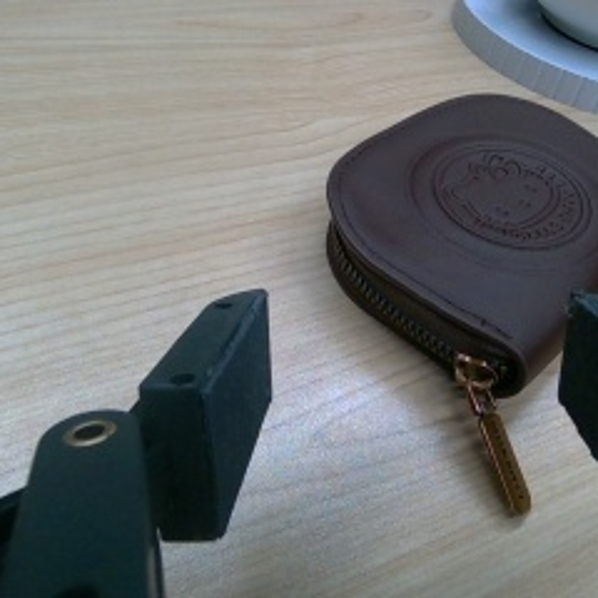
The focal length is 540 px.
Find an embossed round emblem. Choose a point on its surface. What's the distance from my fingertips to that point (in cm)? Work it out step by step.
Where the fingertips would meet: pixel (412, 335), depth ≈ 11.4 cm
Embossed round emblem: pixel (507, 193), depth ≈ 16.6 cm
Ahead = object depth - fingertip depth = 16.6 - 11.4 = 5.2 cm
Right of the fingertips ≈ 3.3 cm
Down from the fingertips ≈ -4.0 cm
Distance = sqrt(ahead^2 + right^2 + down^2) = sqrt(5.2^2 + 3.3^2 + (-4.0)^2) = 7.3 cm
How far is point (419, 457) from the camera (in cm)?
13.7
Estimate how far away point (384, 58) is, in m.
0.267
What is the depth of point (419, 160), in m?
0.171
